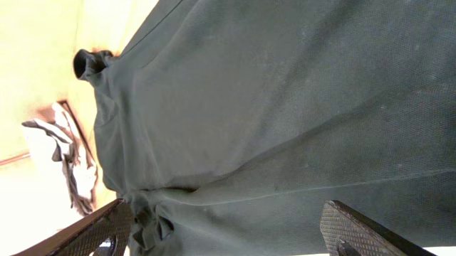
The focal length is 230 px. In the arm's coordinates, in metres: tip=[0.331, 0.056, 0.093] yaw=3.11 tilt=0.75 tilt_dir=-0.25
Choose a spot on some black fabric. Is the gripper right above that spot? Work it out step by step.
Black fabric: pixel (276, 103)
Spot straight below the gripper: (318, 149)
Error right in the picture: about -0.041 m
Error up in the picture: about 0.027 m
Picture right, in the arm's axes = (cos(yaw), sin(yaw)) = (cos(3.11), sin(3.11)) = (-1.000, 0.032)
Picture up, in the arm's axes = (-sin(yaw), cos(yaw)) = (-0.032, -1.000)
Move = error right * picture right + error up * picture up = -0.041 * (-1.000, 0.032) + 0.027 * (-0.032, -1.000) = (0.040, -0.028) m
Target = tip + move = (0.331, 0.056) + (0.040, -0.028) = (0.371, 0.028) m
Distance to move = sqrt(0.040^2 + (-0.028)^2) = 0.049 m
Lined up (within 0.02 m)? 0.049 >= 0.02, so no
